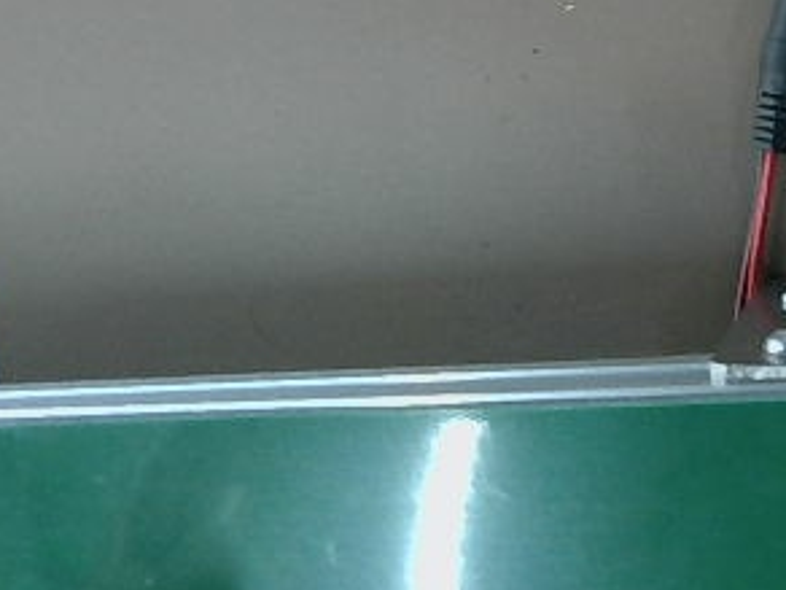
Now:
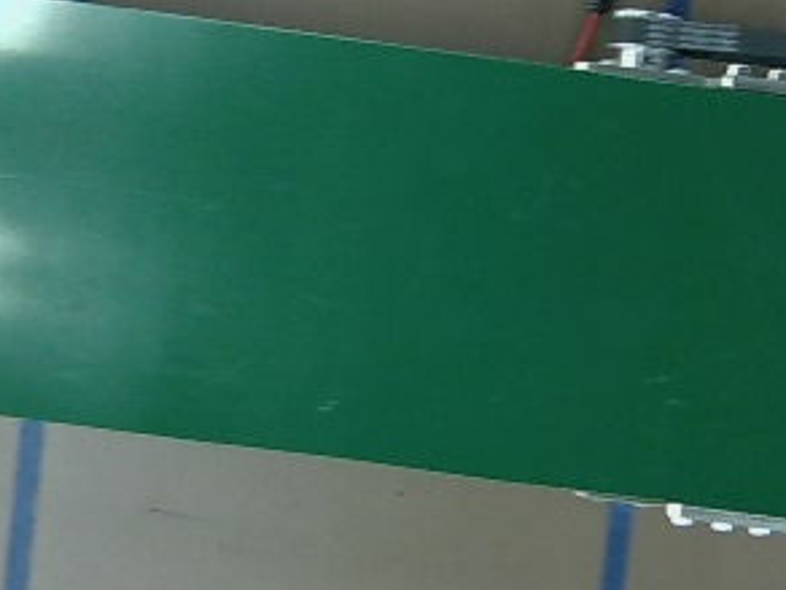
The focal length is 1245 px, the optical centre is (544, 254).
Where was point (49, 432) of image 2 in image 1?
out of view
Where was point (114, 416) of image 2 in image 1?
out of view
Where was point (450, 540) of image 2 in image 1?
out of view
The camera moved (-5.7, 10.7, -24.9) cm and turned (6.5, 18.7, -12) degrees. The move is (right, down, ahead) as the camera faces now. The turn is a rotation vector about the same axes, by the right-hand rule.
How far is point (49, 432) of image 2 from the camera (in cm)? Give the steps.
In image 1: out of view, so can't triangulate
Depth by eye ≈ 51.3 cm
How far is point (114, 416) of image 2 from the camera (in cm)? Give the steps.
In image 1: out of view, so can't triangulate
Depth by eye ≈ 44.2 cm
